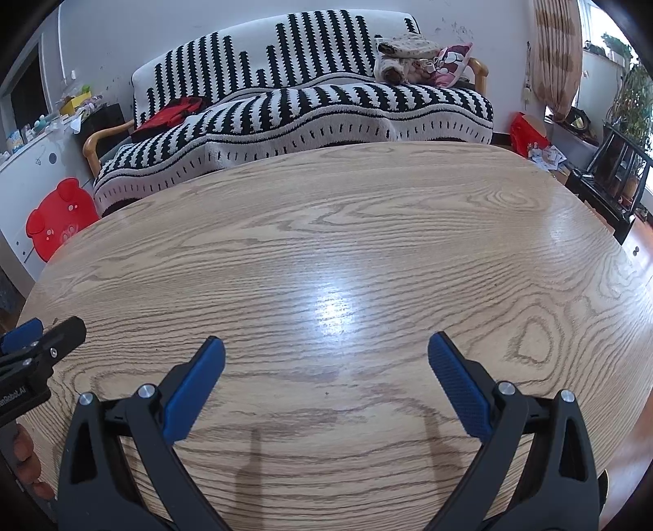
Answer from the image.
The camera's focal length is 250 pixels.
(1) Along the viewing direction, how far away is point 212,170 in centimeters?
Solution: 71.1 cm.
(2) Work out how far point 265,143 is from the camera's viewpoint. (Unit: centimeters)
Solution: 70.3 cm.
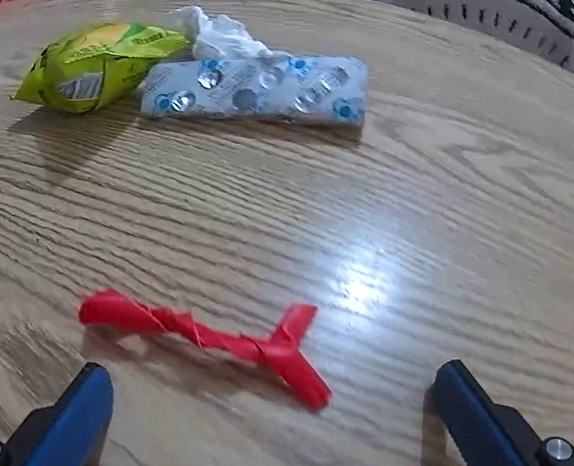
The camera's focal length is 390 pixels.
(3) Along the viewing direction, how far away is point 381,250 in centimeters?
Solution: 14.9 cm.
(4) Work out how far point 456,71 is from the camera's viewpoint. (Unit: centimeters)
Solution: 24.8 cm.
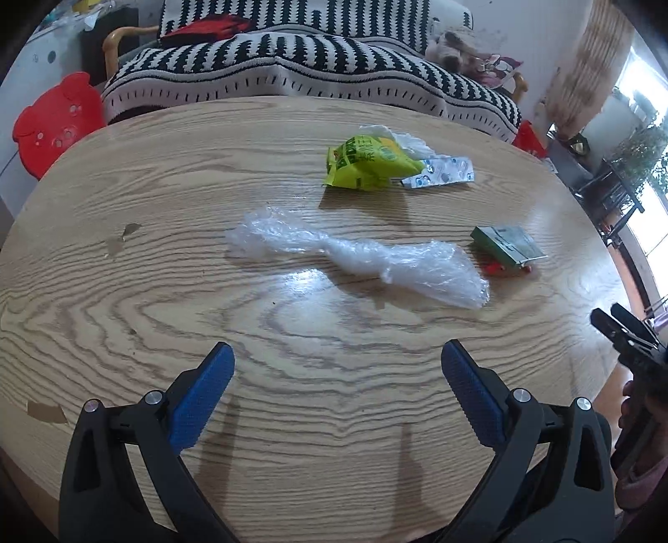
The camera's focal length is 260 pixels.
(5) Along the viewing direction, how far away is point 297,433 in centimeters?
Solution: 12.6 cm.
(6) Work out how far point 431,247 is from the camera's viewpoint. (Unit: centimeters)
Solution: 17.7 cm.
